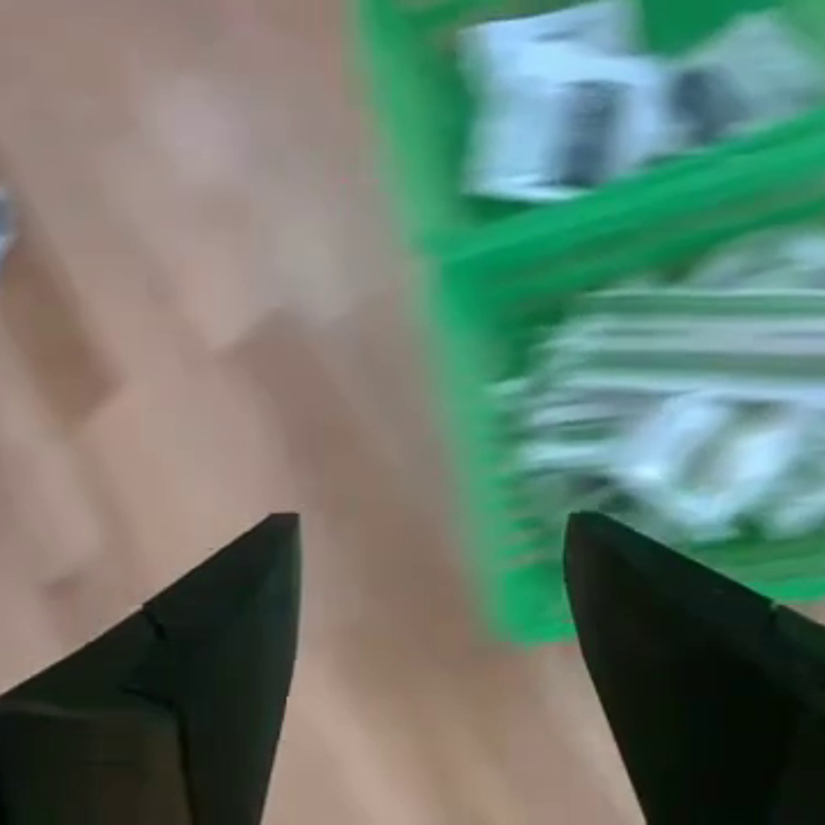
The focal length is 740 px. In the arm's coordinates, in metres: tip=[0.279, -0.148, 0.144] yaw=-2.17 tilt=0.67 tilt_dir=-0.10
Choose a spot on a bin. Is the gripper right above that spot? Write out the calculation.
Bin: pixel (727, 399)
Where the gripper would land: (564, 557)
Offset right in the picture ≈ 0.051 m
Offset up in the picture ≈ 0.039 m
Picture right, in the arm's axes = (cos(yaw), sin(yaw)) = (cos(-2.17), sin(-2.17)) = (-0.564, -0.826)
Picture up, in the arm's axes = (-sin(yaw), cos(yaw)) = (0.826, -0.564)
Move = offset right * picture right + offset up * picture up = 0.051 * (-0.564, -0.826) + 0.039 * (0.826, -0.564) = (0.003, -0.064) m
Goal = tip + move = (0.279, -0.148) + (0.003, -0.064) = (0.282, -0.212) m
Distance to move = sqrt(0.003^2 + (-0.064)^2) = 0.064 m
Lined up (within 0.02 m)? 0.064 >= 0.02, so no
